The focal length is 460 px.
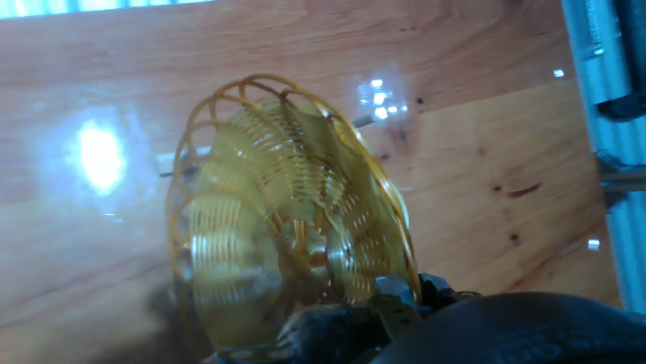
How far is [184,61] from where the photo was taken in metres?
0.471

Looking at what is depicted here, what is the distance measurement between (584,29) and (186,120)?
0.621m

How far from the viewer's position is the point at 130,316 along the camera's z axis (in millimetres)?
435

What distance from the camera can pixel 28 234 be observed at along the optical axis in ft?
1.333

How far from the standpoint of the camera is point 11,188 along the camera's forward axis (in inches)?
15.88

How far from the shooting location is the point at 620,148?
28.99 inches

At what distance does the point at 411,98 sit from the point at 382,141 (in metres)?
0.071

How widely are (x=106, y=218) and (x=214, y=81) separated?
174mm

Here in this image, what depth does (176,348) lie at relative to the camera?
449mm

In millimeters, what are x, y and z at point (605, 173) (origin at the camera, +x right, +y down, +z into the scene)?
(424, -18, 706)

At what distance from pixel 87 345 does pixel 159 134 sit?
20.6 cm

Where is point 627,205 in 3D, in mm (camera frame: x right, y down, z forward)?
(476, 33, 733)

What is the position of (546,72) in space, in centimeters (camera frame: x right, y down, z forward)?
(32.0, -16.6, 67.7)

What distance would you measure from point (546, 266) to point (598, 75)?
0.317 m

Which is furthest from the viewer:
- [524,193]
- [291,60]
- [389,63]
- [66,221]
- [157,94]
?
[524,193]

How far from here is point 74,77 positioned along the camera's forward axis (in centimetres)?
43.0

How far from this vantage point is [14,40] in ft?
1.354

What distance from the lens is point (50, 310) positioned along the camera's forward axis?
0.409 meters

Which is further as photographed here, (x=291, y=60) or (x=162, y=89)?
(x=291, y=60)

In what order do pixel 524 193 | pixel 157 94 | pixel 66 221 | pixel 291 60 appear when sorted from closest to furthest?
pixel 66 221 → pixel 157 94 → pixel 291 60 → pixel 524 193

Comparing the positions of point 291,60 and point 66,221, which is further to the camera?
point 291,60

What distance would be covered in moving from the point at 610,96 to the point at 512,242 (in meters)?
0.309

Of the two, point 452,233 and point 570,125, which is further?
point 570,125
